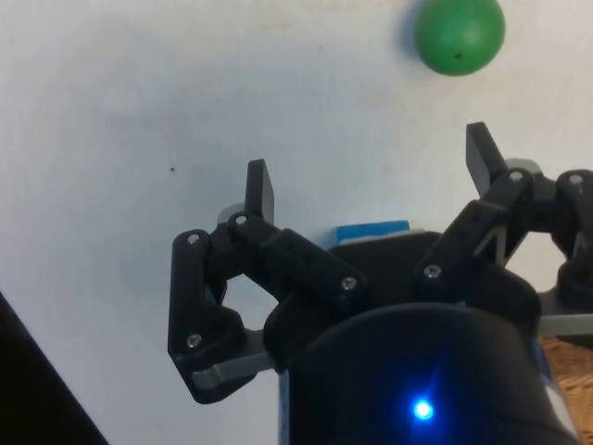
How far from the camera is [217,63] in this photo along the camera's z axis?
0.321 metres

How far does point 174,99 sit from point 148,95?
0.050 ft

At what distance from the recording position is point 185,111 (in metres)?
0.340

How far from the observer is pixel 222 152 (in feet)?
1.172

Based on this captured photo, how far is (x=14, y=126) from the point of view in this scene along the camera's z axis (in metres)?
0.350

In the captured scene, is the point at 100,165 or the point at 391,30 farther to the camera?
the point at 100,165

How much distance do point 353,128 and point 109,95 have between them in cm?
14.6

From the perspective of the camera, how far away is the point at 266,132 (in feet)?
1.140

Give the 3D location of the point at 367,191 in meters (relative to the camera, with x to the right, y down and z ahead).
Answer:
(0.046, -0.027, 0.373)

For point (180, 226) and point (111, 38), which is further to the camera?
point (180, 226)

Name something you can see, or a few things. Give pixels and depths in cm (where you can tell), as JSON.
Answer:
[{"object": "blue cube", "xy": [372, 231]}, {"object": "green ball", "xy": [460, 34], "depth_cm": 26.9}]

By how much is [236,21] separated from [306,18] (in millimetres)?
38

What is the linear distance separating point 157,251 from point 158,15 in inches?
6.71

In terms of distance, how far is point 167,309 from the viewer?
0.449 metres

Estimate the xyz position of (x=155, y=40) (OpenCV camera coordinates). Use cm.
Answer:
(-7.9, -10.6, 31.4)

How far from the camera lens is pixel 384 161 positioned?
14.12 inches

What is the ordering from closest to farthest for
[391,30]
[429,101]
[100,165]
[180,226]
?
1. [391,30]
2. [429,101]
3. [100,165]
4. [180,226]

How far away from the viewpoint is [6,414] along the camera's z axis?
5.861ft
